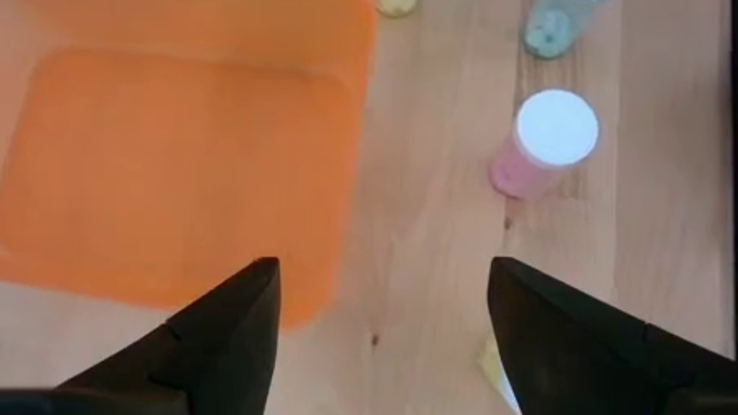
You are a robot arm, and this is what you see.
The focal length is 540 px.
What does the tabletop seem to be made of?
The tabletop seems to be made of wood.
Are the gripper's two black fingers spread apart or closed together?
Spread apart
How far would I have to move to get from the point at (193, 63) to the pink bottle @ (546, 142) in a straight line in millimetres?
Around 171 mm.
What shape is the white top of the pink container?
Round
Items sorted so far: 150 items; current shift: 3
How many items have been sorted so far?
So far, 150 items have been sorted.
Depth check: is the point at (610, 409) in front of the pink bottle @ (546, 142) from the camera's point of view? Answer yes or no.
yes
